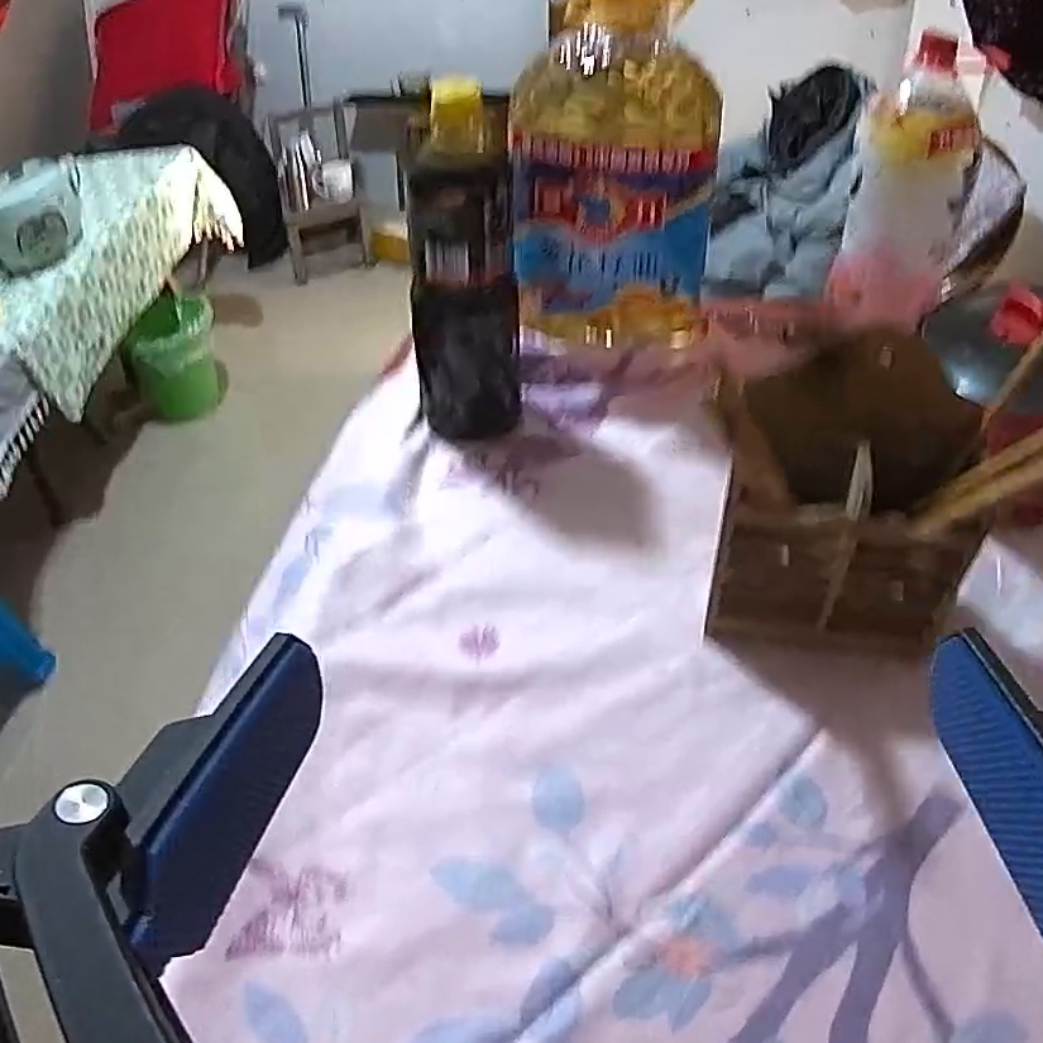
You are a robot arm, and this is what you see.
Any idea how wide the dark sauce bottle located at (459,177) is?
67 mm
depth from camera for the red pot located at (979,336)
523 mm
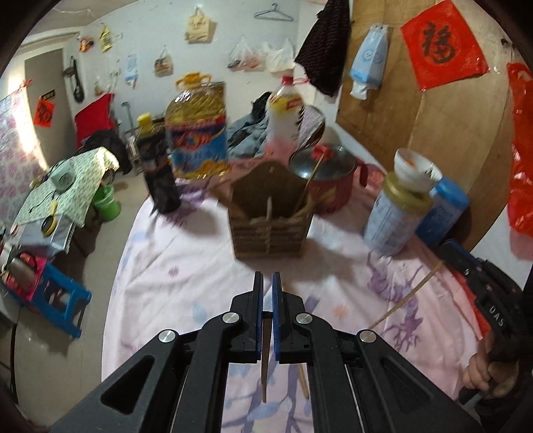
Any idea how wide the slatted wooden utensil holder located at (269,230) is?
142 mm
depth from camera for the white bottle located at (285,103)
448 mm
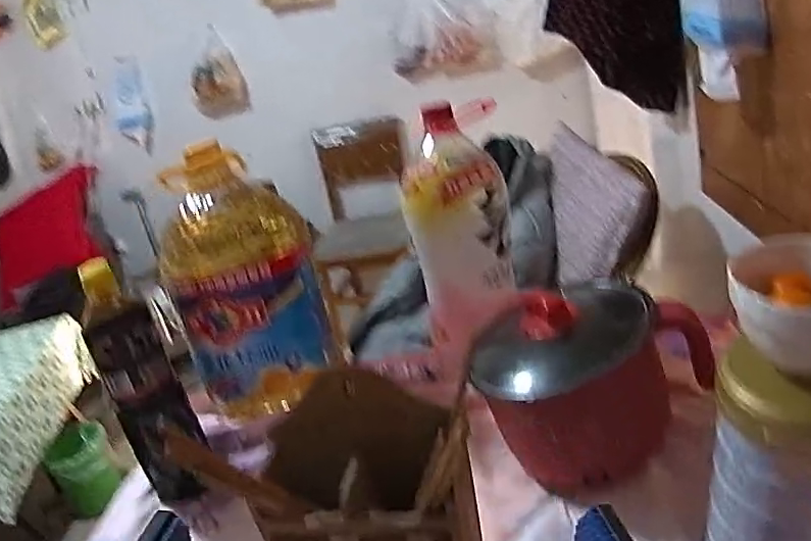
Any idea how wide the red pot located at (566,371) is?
180 mm
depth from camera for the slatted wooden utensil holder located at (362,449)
442 mm
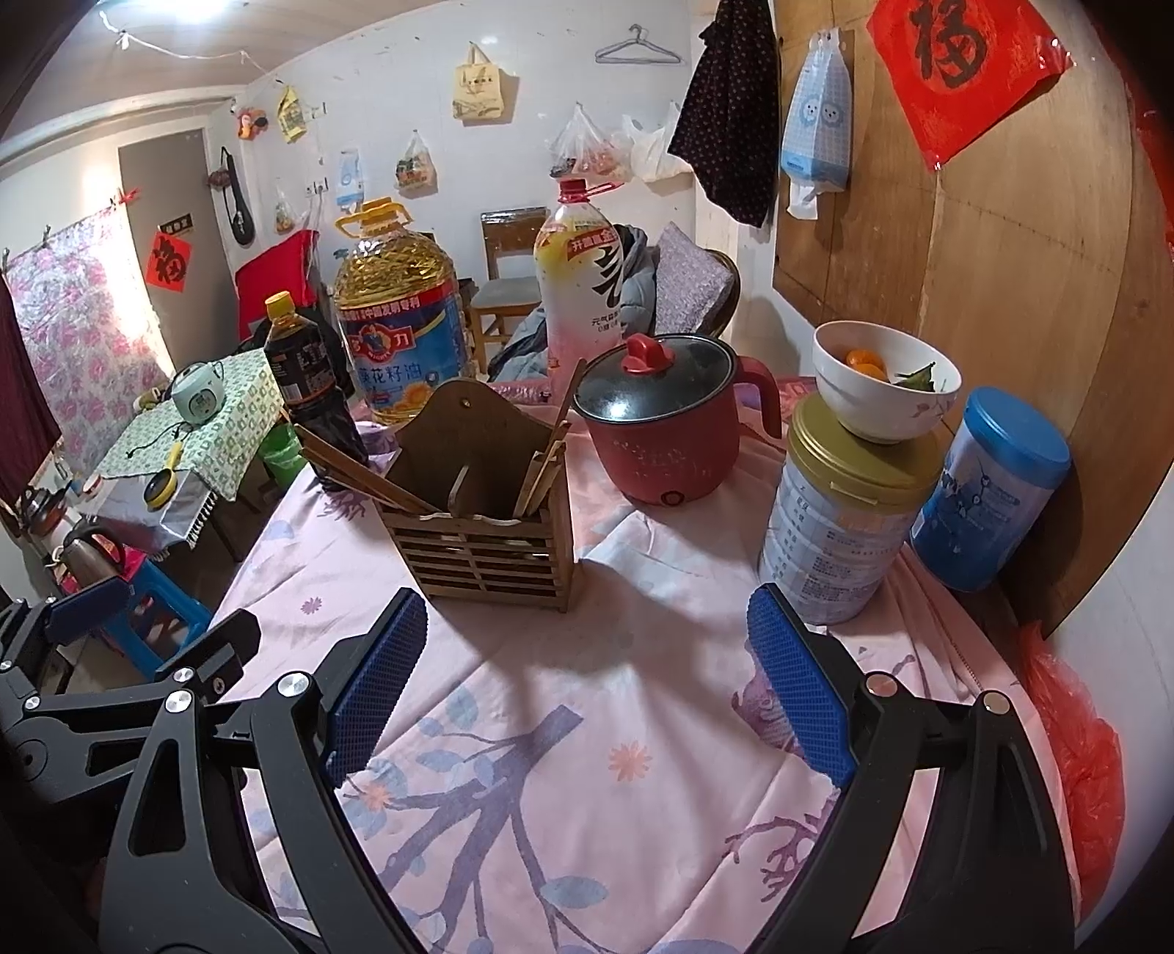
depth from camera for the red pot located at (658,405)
392 mm
